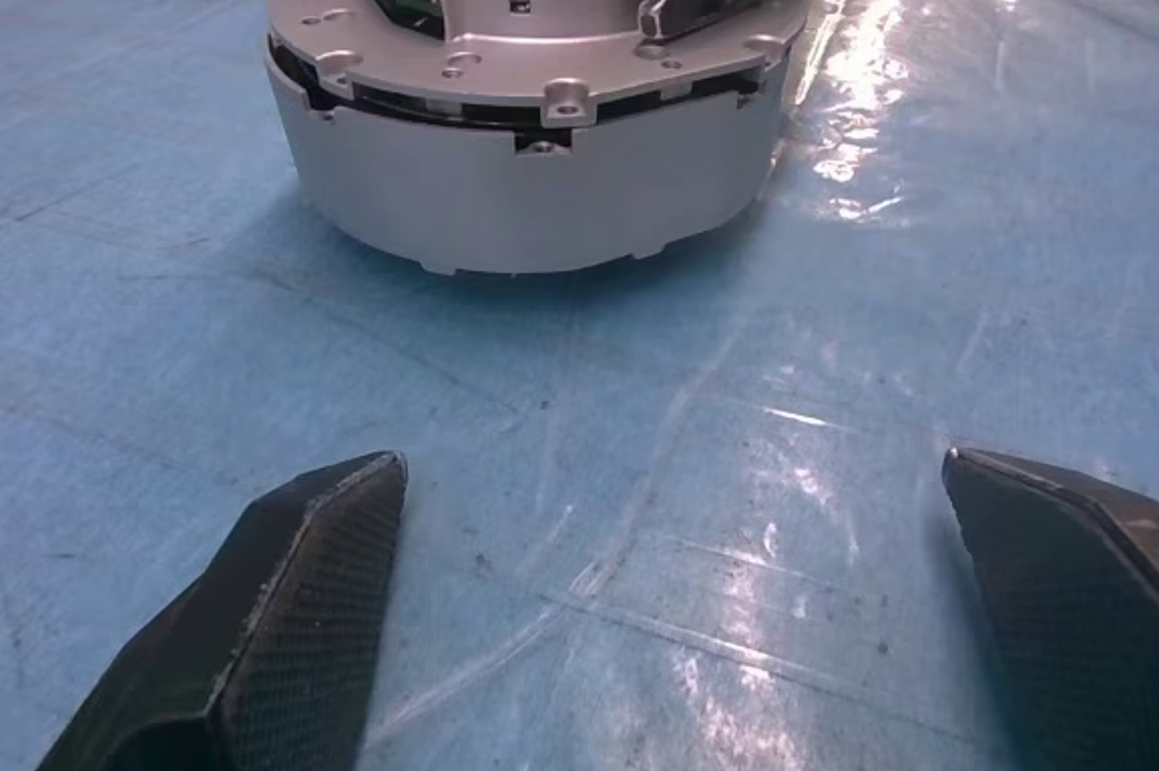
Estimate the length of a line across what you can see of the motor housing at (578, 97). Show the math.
True size ≈ 8.0 cm
Opposite edges: (276, 97), (780, 97)
Size in the image = 780 - 276 = 504 px
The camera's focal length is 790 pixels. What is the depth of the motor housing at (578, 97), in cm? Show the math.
Depth = focal length · true size / size in the image = 790 · 8.0 / 504 = 12.5 cm
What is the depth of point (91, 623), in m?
0.098
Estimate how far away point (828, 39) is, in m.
0.222
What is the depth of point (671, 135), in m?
0.118
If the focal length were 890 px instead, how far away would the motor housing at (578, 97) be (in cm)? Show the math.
Depth = focal length · true size / size in the image = 890 · 8.0 / 504 = 14.1 cm
